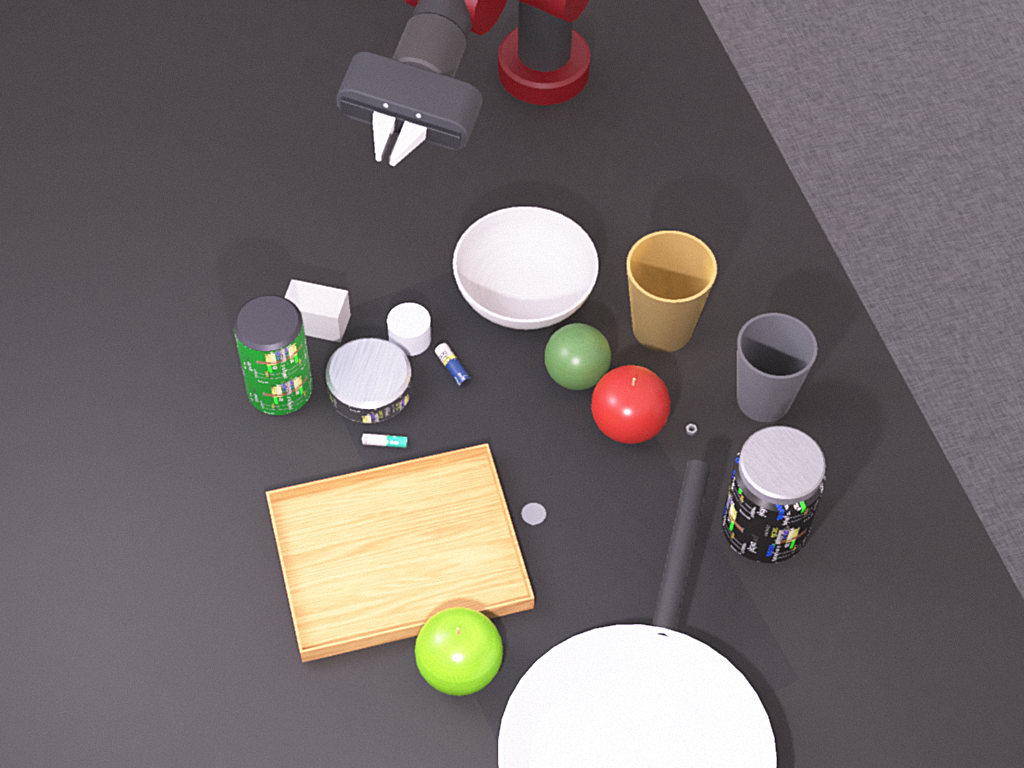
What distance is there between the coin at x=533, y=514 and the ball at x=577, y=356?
About 16 cm.
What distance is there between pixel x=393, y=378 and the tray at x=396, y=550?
About 18 cm.
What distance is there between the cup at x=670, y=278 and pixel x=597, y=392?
About 17 cm.
